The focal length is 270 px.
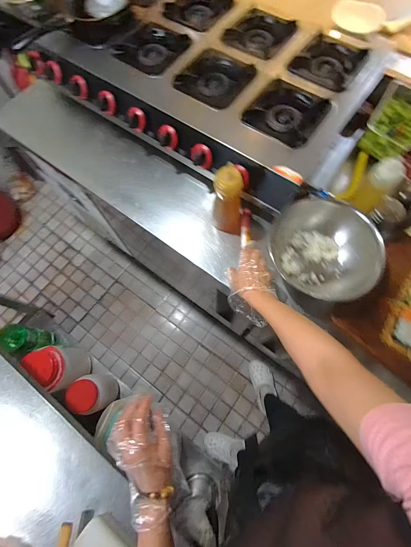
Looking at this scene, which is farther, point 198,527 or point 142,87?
point 198,527

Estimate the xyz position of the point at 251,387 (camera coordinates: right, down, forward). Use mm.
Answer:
(219, 548, 1292)

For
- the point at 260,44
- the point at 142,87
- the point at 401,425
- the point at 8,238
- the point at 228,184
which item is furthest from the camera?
the point at 8,238

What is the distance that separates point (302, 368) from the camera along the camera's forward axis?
0.41m

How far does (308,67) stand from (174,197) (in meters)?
0.52

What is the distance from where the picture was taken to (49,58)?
0.81 m

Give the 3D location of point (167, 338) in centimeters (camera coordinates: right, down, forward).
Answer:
(-20.3, 34.5, 142.1)

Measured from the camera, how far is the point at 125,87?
2.334 ft

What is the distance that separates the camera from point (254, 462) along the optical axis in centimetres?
50.0

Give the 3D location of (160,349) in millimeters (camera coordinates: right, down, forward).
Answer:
(-232, 396, 1395)

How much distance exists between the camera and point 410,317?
1.946ft

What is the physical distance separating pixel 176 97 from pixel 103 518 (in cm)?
99.3

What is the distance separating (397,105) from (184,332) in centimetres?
122.9

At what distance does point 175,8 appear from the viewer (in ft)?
2.75

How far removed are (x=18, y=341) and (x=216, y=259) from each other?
949mm

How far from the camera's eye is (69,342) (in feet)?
4.24

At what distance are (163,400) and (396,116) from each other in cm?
139.4

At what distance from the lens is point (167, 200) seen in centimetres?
77.9

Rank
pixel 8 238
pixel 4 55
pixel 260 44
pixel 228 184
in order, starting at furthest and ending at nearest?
pixel 8 238, pixel 4 55, pixel 260 44, pixel 228 184

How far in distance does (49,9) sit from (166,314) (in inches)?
51.32

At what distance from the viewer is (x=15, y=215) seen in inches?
66.53

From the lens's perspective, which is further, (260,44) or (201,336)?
(201,336)

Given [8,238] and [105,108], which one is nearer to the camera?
[105,108]
